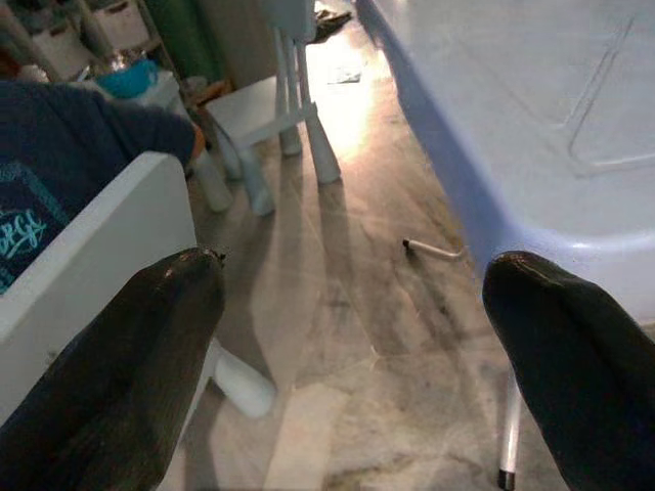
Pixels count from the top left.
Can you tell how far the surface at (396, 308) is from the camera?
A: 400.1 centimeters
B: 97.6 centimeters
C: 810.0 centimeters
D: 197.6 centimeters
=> B
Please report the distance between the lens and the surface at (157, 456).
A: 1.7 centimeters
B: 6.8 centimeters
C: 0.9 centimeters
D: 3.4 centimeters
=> B
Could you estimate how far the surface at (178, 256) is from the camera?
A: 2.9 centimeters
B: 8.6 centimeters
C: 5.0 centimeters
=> B
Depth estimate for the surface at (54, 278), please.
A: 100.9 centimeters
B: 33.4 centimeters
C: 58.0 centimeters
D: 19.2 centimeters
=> B
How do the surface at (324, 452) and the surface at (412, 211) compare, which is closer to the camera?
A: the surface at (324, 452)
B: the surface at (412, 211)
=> A
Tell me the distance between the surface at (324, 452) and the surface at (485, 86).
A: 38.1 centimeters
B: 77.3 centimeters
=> B
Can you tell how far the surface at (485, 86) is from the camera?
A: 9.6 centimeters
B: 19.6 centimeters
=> B
